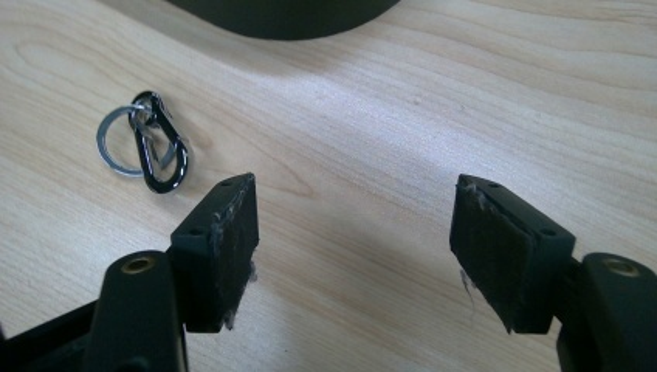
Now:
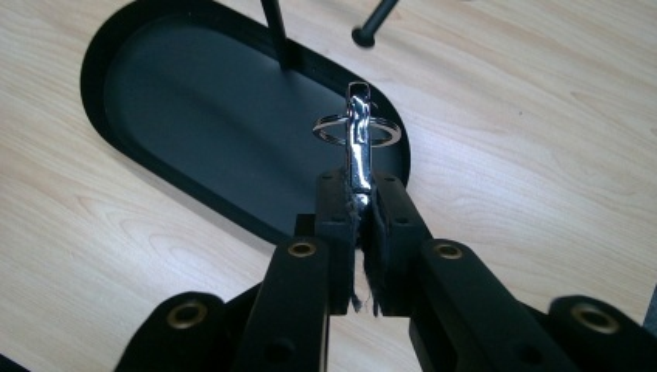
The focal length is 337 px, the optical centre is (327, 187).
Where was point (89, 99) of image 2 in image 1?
out of view
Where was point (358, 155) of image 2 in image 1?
moved
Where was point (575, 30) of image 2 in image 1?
out of view
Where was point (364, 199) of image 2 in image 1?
moved
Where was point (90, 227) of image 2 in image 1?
out of view
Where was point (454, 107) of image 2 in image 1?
out of view
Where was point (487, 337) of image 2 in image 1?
on the gripper
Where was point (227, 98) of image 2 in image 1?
out of view
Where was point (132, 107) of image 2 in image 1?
out of view
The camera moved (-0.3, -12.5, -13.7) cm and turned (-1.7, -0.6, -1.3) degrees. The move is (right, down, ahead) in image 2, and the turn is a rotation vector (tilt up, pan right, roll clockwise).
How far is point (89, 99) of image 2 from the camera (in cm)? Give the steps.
In image 1: out of view, so can't triangulate
Depth by eye: about 29.4 cm
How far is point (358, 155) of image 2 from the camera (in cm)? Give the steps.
In image 1: it moved, so can't triangulate
Depth by eye: about 8.9 cm
